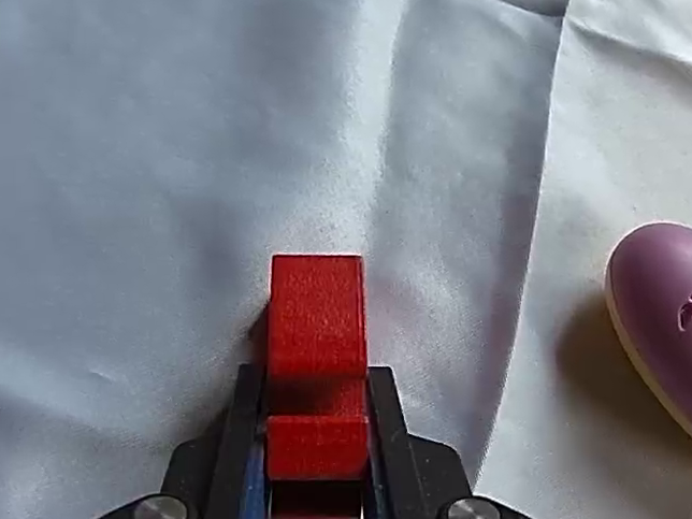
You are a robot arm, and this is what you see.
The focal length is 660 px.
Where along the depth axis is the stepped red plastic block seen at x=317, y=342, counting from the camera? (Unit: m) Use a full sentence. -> The camera is separated from the stepped red plastic block seen at x=317, y=342 by 0.103 meters.
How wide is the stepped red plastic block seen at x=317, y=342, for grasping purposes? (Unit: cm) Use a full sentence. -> Width-wise, the stepped red plastic block seen at x=317, y=342 comes in at 1.6 centimeters.
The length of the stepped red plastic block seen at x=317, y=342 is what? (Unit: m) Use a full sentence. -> At its longest, the stepped red plastic block seen at x=317, y=342 measures roughly 0.037 meters.
